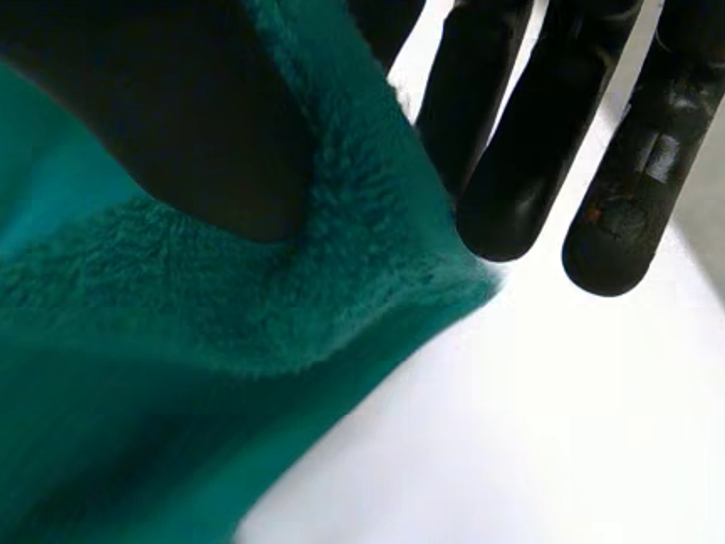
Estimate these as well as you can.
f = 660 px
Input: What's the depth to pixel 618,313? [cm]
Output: 52.6 cm.
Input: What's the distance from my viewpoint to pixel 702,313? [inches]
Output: 23.3 in.
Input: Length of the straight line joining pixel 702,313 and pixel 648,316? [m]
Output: 0.083 m.
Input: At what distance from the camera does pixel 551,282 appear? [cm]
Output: 49.3 cm.
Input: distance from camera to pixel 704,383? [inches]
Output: 21.6 in.
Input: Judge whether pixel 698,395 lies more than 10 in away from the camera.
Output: Yes.
